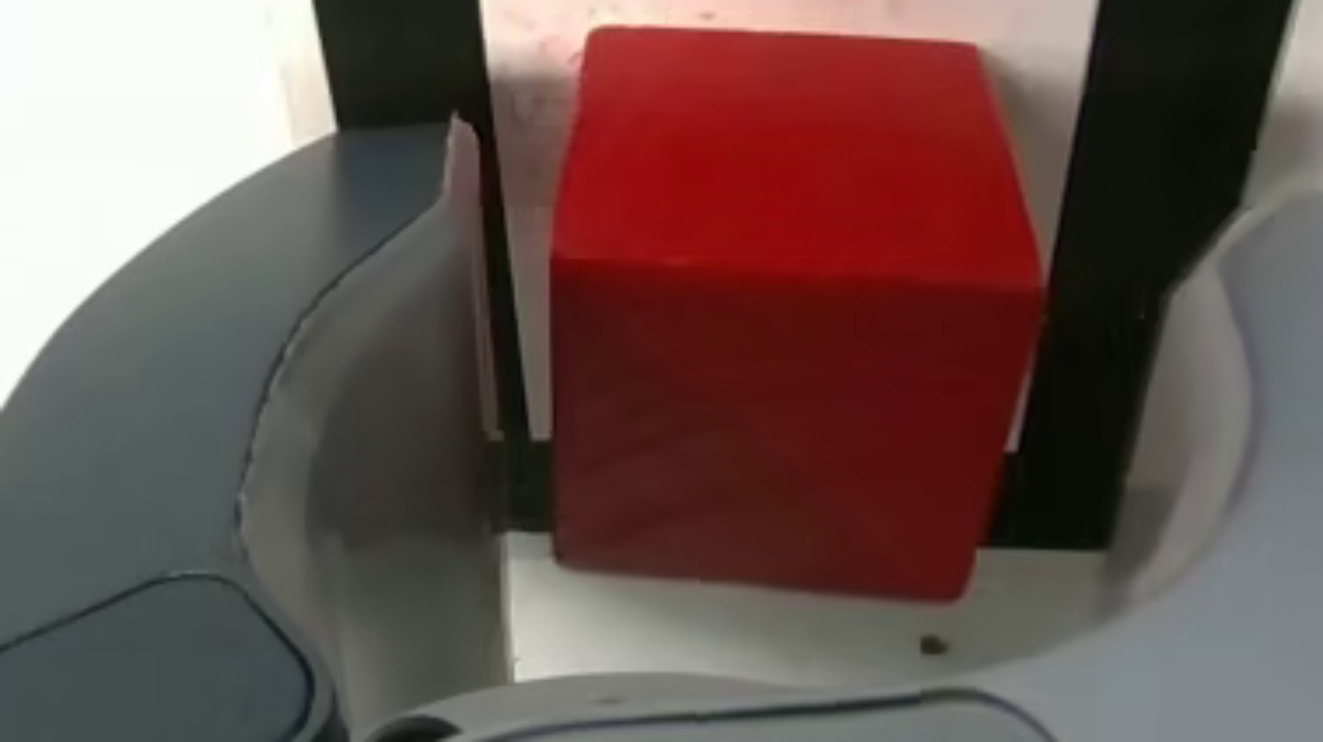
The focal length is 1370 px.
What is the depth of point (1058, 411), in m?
0.165
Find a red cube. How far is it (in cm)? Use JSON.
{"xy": [796, 253], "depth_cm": 10.9}
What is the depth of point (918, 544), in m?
0.120
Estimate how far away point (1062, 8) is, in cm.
13.4
